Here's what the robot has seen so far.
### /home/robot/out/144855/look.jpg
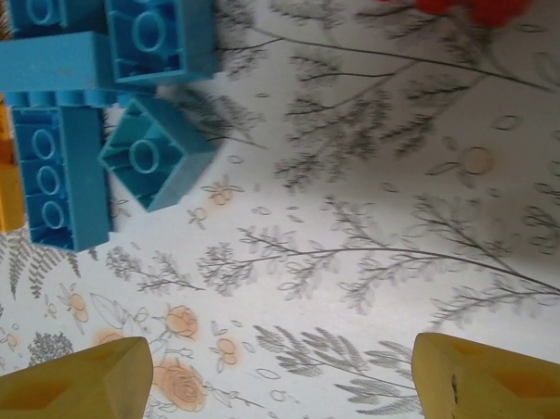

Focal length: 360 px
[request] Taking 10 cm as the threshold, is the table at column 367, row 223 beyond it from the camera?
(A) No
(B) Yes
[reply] B
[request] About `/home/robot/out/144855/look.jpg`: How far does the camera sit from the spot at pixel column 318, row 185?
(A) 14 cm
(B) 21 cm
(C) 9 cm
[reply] A
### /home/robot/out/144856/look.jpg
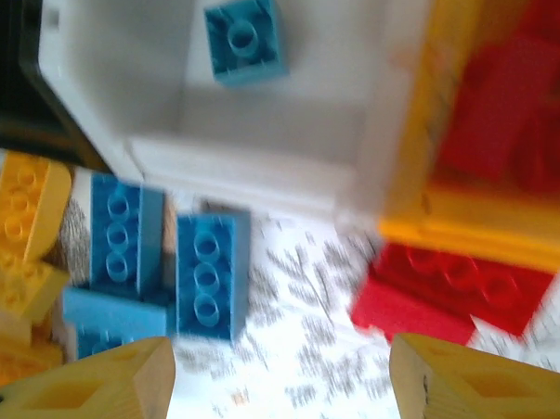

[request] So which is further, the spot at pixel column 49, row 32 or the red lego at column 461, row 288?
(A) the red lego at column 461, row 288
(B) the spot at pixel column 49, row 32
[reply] A
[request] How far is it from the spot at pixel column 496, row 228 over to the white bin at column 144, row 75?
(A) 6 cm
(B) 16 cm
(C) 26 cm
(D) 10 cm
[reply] B
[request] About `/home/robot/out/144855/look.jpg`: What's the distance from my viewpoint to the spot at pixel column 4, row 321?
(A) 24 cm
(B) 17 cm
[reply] A
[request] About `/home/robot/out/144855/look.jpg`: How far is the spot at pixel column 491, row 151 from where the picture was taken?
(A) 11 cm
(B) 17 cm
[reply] A
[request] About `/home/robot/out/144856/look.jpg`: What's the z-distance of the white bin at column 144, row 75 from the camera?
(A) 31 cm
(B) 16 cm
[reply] B
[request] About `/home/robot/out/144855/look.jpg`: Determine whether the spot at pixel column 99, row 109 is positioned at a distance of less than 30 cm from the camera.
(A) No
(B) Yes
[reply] B
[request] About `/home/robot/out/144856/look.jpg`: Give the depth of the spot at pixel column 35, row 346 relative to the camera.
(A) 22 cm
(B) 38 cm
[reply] A
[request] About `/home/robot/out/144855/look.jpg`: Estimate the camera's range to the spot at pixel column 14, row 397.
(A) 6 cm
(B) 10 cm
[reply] A
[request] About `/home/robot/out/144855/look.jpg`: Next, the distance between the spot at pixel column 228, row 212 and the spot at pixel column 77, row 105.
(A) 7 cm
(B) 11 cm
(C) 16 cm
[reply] A
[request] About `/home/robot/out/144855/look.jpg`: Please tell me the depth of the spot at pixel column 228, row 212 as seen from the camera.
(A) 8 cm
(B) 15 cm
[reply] B
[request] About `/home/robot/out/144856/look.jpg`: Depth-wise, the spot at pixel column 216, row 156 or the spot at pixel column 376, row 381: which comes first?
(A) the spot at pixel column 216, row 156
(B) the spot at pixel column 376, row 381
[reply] A
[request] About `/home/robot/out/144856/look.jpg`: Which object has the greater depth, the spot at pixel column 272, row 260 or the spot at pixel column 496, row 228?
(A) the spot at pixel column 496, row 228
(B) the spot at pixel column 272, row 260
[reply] B
